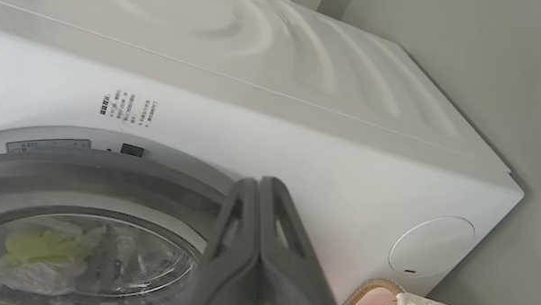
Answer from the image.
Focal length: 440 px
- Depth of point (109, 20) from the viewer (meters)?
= 0.38
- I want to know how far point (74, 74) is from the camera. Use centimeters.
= 34
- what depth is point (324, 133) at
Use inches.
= 16
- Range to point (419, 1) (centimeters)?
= 80
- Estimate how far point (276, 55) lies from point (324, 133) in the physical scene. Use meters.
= 0.11
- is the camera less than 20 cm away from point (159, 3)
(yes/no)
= No.
